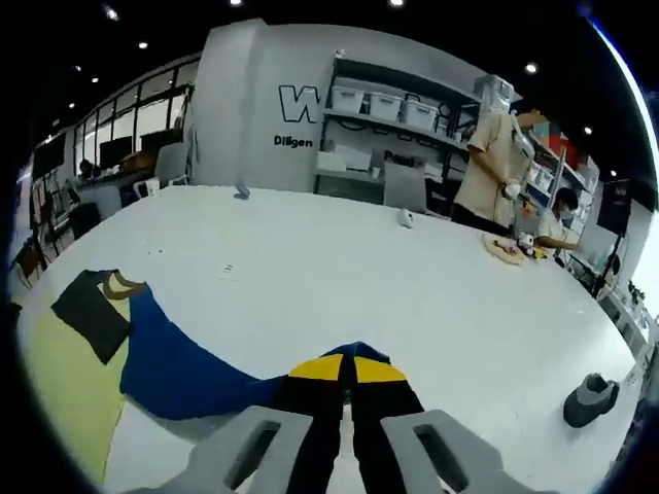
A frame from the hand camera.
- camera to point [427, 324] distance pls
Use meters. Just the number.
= 0.342
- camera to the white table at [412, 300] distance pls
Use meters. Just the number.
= 0.395
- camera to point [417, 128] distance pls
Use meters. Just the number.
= 1.653
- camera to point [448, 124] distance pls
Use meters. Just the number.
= 2.114
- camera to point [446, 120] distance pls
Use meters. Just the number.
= 2.098
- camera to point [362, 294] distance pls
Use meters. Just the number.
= 0.390
